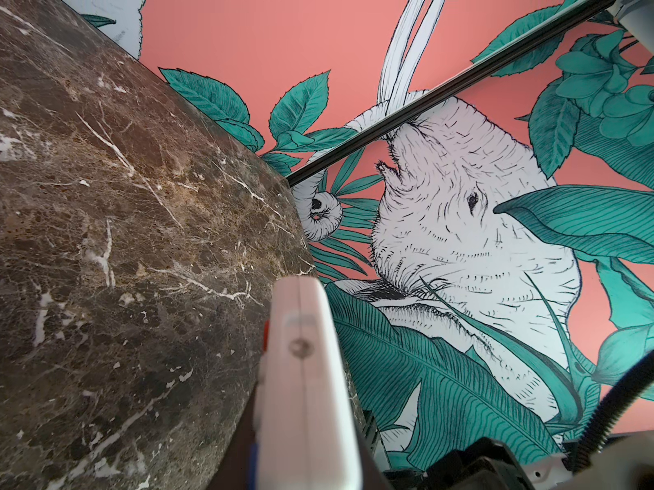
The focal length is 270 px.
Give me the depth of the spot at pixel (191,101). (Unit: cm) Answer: Depth: 55.8 cm.
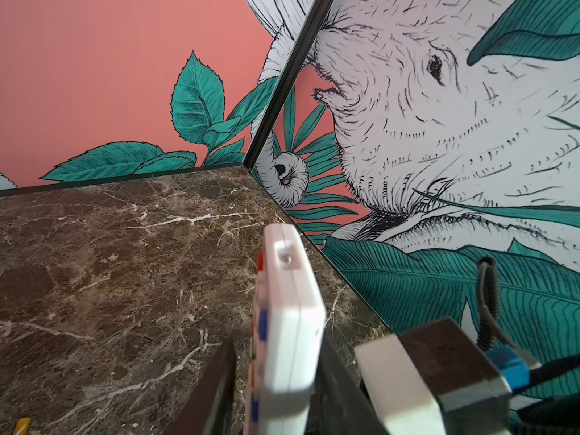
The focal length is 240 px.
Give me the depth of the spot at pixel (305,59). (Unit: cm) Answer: Depth: 68.0 cm.
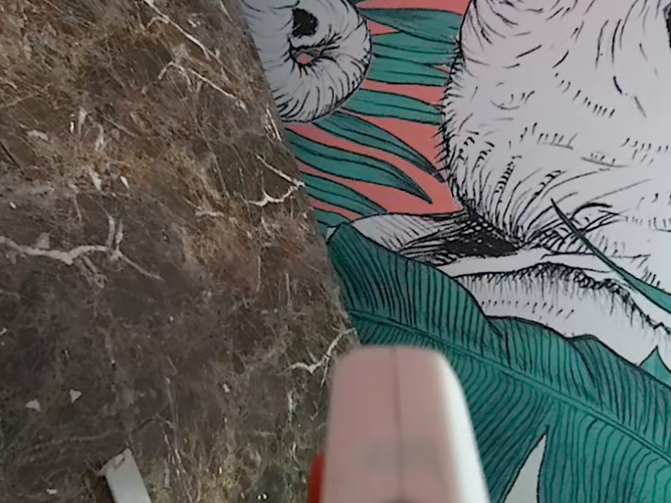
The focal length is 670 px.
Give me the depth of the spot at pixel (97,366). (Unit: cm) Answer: Depth: 39.8 cm.
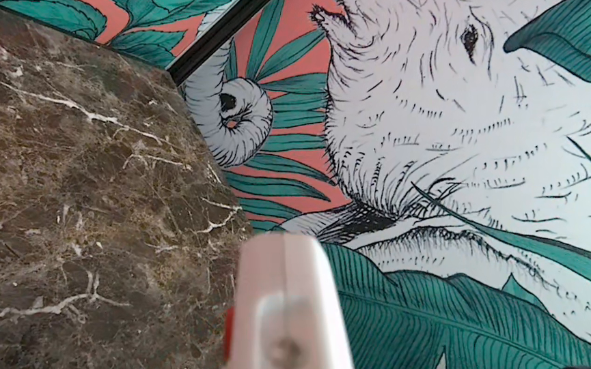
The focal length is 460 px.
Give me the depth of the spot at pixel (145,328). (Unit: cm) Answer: Depth: 48.1 cm.
